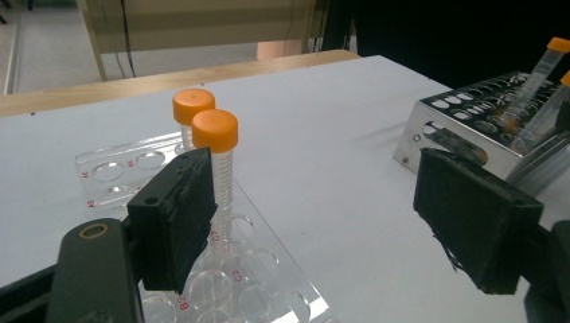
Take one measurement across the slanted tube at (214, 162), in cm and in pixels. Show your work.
Actual span ~ 6.6 cm
Opposite edges: (214, 109), (214, 244)
Span in the image = 244 - 109 = 135 px
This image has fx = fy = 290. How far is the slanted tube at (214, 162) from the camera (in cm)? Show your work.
Depth = focal length * actual span / span in the image = 290 * 6.6 / 135 = 14.2 cm
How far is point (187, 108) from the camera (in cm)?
14.1
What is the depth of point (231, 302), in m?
0.124
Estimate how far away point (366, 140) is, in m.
0.359
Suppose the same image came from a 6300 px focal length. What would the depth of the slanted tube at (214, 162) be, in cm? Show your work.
Depth = focal length * actual span / span in the image = 6300 * 6.6 / 135 = 308.0 cm
